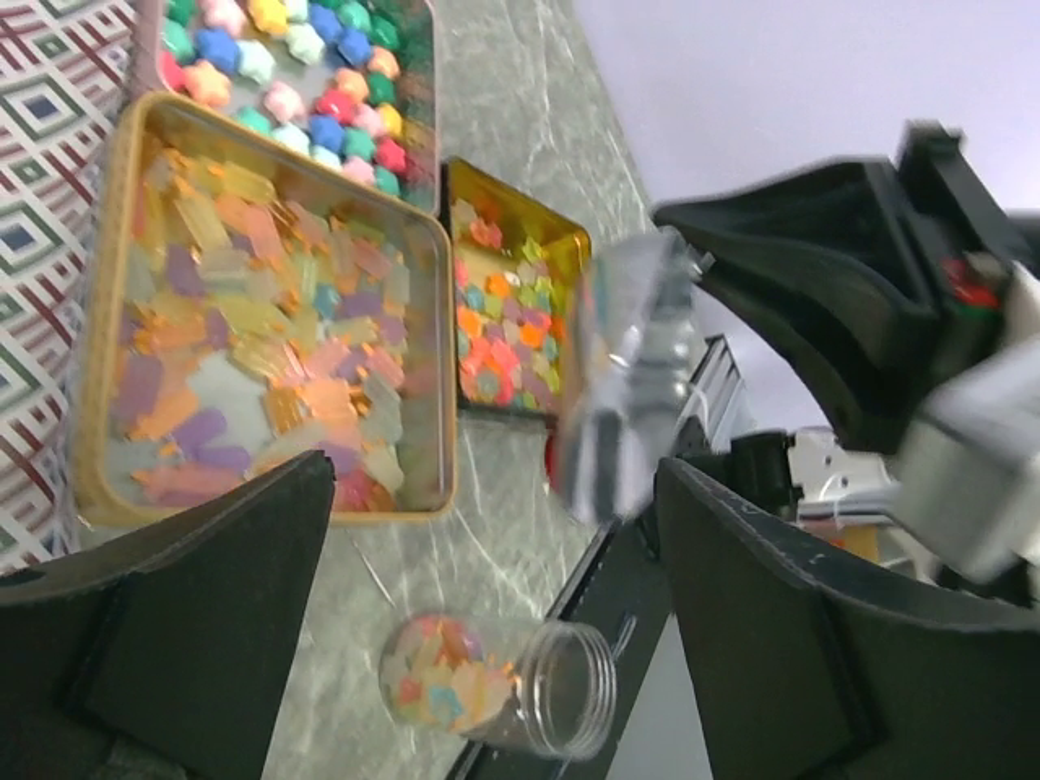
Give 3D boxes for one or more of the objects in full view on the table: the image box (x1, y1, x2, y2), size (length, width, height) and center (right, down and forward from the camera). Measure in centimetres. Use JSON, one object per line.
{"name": "clear plastic jar", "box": [379, 613, 616, 760], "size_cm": [7.2, 6.0, 11.3], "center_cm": [-1.5, 16.3, 35.1]}

